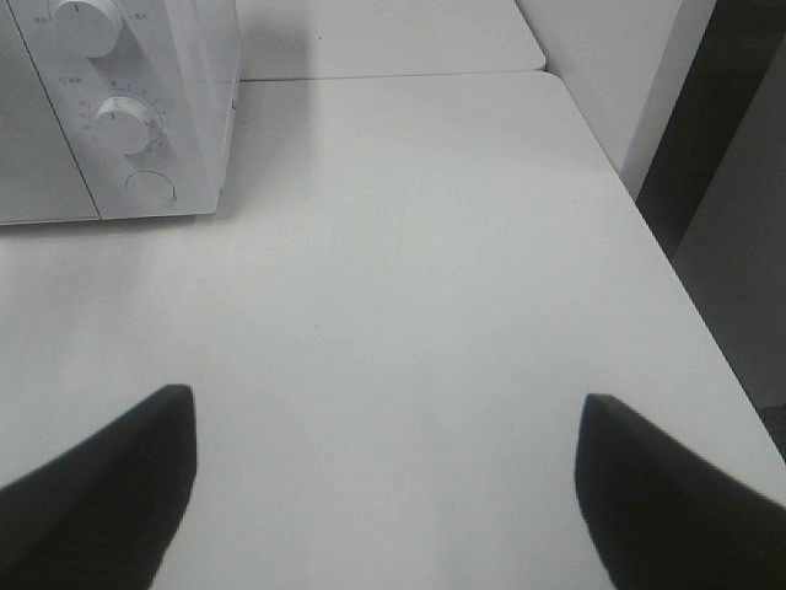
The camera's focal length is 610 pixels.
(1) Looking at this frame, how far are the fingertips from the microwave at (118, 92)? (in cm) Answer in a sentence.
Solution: The Euclidean distance from the gripper fingertips to the microwave at (118, 92) is 38.7 centimeters.
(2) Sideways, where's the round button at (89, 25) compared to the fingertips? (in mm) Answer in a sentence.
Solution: I need to move sideways to line up with the round button at (89, 25), and the move is 177 millimeters left.
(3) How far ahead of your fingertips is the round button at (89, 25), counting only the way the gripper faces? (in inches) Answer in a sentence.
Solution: The approach-axis offset between the TCP and the round button at (89, 25) is 12.0 inches.
